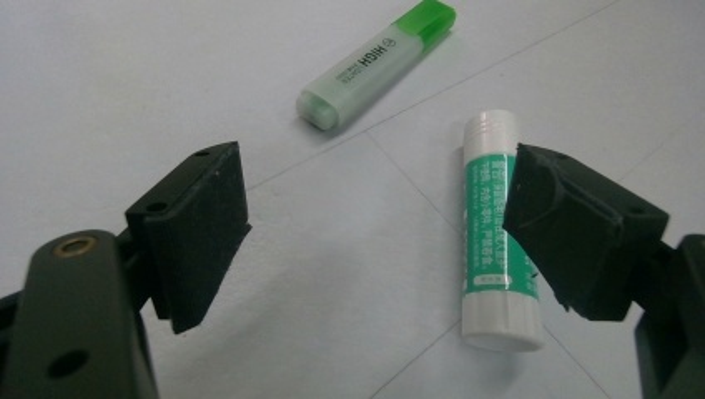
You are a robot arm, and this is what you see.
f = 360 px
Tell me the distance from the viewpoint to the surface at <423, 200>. The z-distance from the camera to the surface at <423, 200> is 16.0 cm.
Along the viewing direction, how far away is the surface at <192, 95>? In camera coordinates, the surface at <192, 95> has a depth of 17.9 cm.
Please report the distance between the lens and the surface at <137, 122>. From where the picture was taken, the surface at <137, 122> is about 16.7 cm away.
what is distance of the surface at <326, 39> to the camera The distance from the camera to the surface at <326, 39> is 21.0 cm.
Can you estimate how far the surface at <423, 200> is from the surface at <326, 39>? The surface at <423, 200> lies at a distance from the surface at <326, 39> of about 11.6 cm.
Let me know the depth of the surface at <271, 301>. Looking through the camera, the surface at <271, 301> is about 13.2 cm away.
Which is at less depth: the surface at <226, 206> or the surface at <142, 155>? Between the surface at <226, 206> and the surface at <142, 155>, the lens is nearest to the surface at <226, 206>.
